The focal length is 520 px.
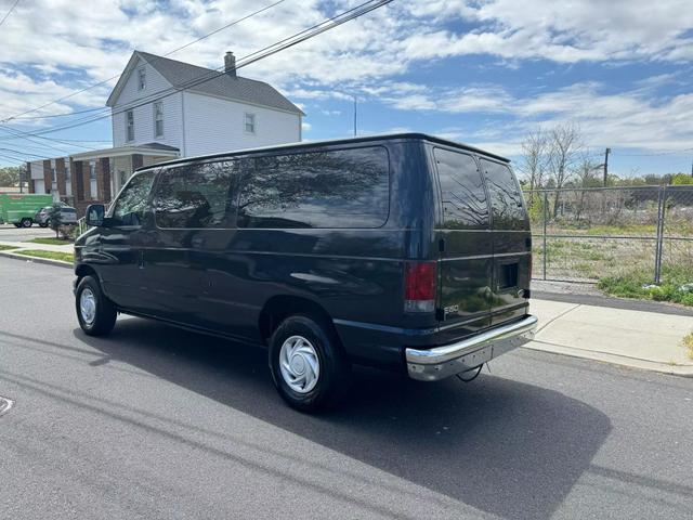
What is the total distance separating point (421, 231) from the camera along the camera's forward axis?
11.7 ft

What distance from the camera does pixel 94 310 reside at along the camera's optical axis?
21.3 ft

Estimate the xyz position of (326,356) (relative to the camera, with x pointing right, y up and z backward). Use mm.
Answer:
(-156, -753, -4012)

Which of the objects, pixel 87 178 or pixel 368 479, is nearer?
pixel 368 479

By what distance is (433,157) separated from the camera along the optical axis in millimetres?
3793

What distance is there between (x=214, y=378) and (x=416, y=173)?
290cm

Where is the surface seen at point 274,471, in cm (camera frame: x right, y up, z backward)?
(-46, -136, -331)

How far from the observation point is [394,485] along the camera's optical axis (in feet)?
10.4

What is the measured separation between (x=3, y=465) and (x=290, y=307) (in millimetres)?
2244

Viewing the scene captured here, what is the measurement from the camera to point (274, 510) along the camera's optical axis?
288 cm

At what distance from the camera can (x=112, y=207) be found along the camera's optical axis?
247 inches

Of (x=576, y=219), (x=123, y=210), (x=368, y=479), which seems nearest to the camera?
(x=368, y=479)

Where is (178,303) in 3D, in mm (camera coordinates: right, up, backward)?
(-1742, -454, -5344)

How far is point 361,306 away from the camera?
3.79 meters

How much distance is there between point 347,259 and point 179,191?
247 centimetres

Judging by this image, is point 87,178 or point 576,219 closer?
point 576,219

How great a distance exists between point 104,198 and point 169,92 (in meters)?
7.35

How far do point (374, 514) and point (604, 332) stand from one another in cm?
498

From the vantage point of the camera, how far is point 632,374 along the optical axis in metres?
5.32

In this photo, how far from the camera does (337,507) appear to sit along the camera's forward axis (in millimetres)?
2924

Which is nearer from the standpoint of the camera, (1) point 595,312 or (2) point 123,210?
(2) point 123,210

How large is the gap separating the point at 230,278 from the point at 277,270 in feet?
2.18

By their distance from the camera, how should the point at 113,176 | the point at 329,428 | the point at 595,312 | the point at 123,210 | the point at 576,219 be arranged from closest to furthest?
the point at 329,428
the point at 123,210
the point at 595,312
the point at 576,219
the point at 113,176
